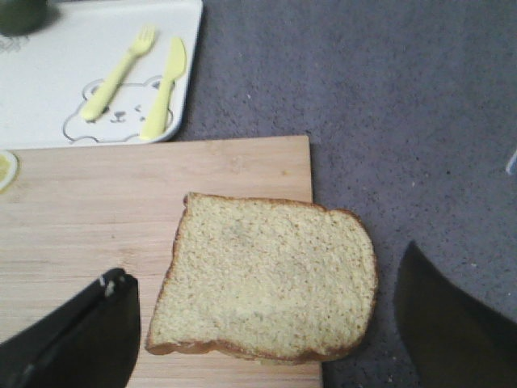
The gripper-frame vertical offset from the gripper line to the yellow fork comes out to 3.1 cm up.
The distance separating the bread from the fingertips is 15.6 cm.
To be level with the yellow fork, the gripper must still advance 35.4 cm.
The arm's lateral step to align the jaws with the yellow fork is 15.7 cm left.
